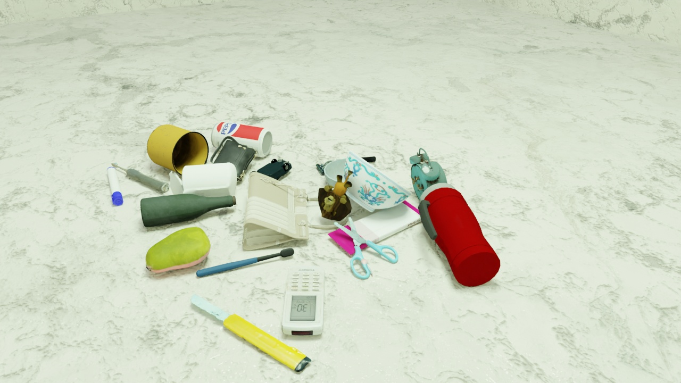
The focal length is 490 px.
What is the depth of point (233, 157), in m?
1.05
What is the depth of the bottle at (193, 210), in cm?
93.7
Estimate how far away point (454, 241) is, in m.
0.81
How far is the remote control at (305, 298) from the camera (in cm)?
75.2
